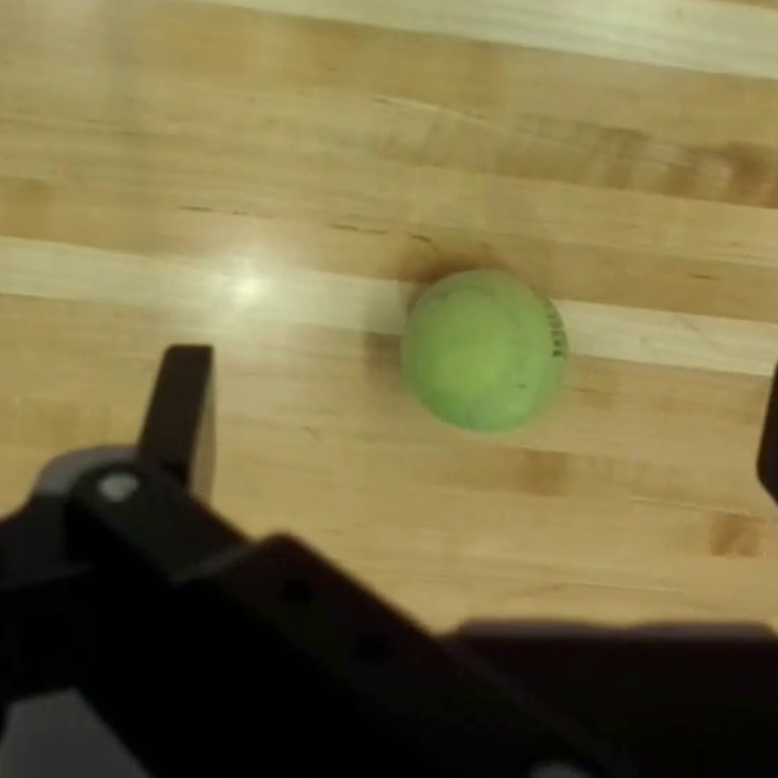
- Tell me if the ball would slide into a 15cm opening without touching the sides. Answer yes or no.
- yes
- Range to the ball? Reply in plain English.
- The ball lies at roughly 37.7cm from the camera.
